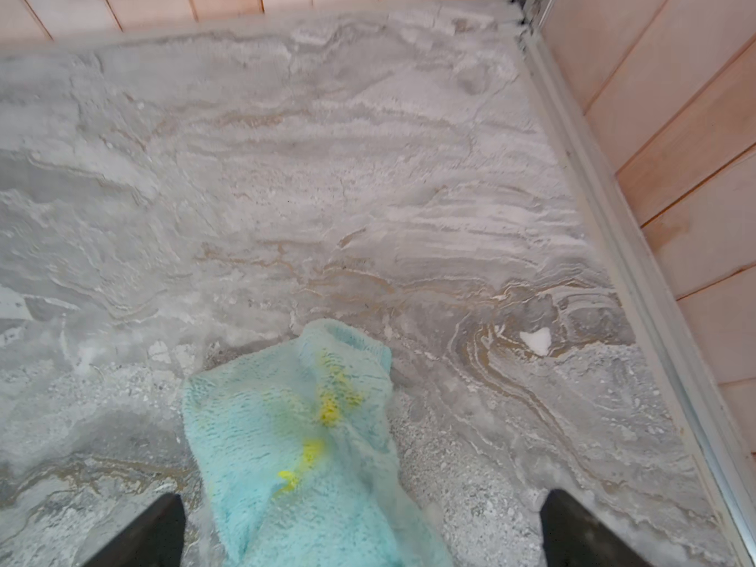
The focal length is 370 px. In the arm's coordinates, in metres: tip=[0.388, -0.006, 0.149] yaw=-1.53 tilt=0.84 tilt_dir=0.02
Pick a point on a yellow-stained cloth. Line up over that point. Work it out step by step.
Yellow-stained cloth: at (316, 481)
Where the gripper would land: (374, 493)
Error right in the image ≈ -0.027 m
Error up in the image ≈ 0.004 m
Image right, in the arm's axes = (cos(yaw), sin(yaw)) = (cos(-1.53), sin(-1.53)) = (0.041, -0.999)
Image up, in the arm's axes = (-sin(yaw), cos(yaw)) = (0.999, 0.041)
Move = error right × image right + error up × image up = -0.027 × (0.041, -0.999) + 0.004 × (0.999, 0.041) = (0.003, 0.027) m
Target = tip + move = (0.388, -0.006) + (0.003, 0.027) = (0.391, 0.021) m
Length of the move = √(0.003² + 0.027²) = 0.027 m
Lined up to begin with (within 0.02 m)? 0.027 ≥ 0.02, so no
